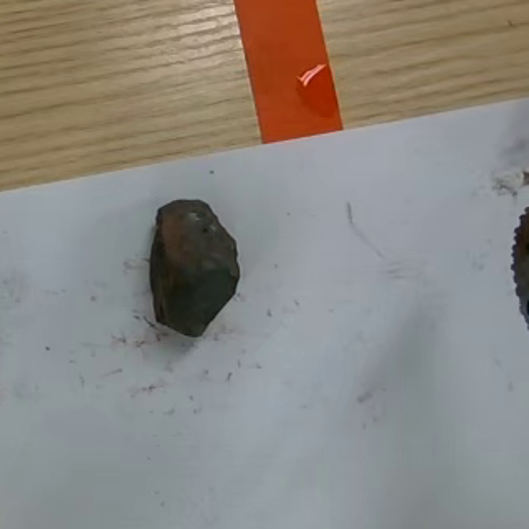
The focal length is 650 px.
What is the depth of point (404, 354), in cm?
15.1
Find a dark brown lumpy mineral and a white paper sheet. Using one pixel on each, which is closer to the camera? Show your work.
Dark brown lumpy mineral: pixel (194, 266), depth ≈ 12.7 cm
White paper sheet: pixel (305, 476), depth ≈ 14.8 cm
Depths: 12.7 < 14.8
Closer to the camera: dark brown lumpy mineral
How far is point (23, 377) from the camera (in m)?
0.145
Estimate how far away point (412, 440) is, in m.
0.150
